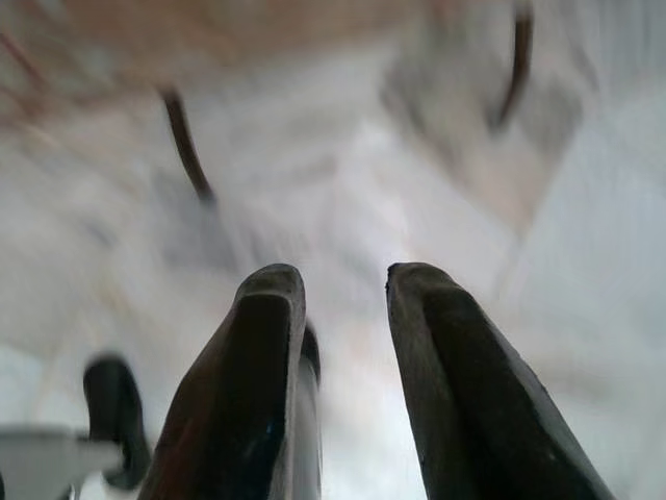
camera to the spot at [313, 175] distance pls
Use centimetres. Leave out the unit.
64.7
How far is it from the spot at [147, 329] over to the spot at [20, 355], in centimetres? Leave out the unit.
19.3
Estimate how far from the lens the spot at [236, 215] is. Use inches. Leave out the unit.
25.2
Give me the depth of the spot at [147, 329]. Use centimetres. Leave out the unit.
62.9
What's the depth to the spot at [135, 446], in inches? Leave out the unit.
23.4
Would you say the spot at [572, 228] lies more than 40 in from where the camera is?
no
